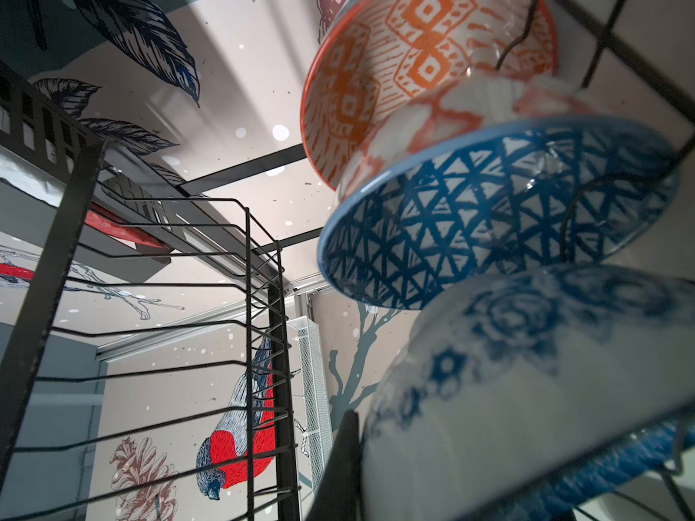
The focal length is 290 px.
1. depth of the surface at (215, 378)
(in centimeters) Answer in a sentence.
In camera coordinates, the surface at (215, 378) has a depth of 76.6 centimeters.
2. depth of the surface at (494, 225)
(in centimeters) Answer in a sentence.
In camera coordinates, the surface at (494, 225) has a depth of 13.6 centimeters.
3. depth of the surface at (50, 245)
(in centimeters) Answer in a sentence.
In camera coordinates, the surface at (50, 245) has a depth of 14.9 centimeters.
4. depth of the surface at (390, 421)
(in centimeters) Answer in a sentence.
In camera coordinates, the surface at (390, 421) has a depth of 6.4 centimeters.
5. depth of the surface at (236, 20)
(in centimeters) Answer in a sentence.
In camera coordinates, the surface at (236, 20) has a depth of 29.9 centimeters.
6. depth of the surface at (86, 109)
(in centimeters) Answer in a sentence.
In camera coordinates, the surface at (86, 109) has a depth of 35.4 centimeters.
